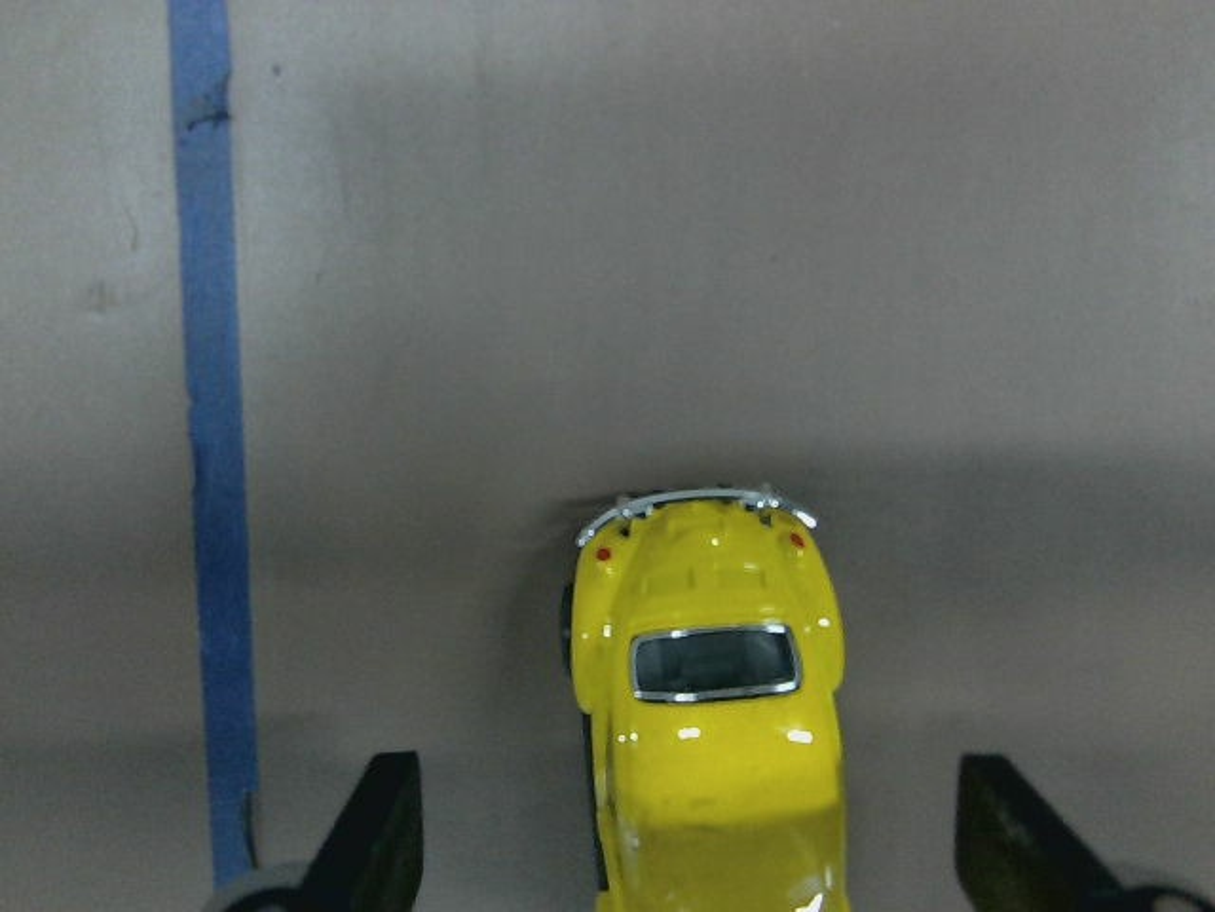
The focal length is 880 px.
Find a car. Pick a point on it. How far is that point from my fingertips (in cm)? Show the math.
Where the fingertips would meet: pixel (680, 775), depth ≈ 16.0 cm
Car: pixel (703, 635), depth ≈ 13.7 cm
Forward = object depth − fingertip depth = 13.7 − 16.0 = -2.3 cm
Right of the fingertips ≈ 0.2 cm
Down from the fingertips ≈ -3.0 cm
Distance = √(forward² + right² + down²) = √((-2.3)² + 0.2² + (-3.0)²) = 3.8 cm
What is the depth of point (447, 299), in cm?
16.2
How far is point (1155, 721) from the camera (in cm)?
17.4
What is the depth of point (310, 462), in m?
0.17
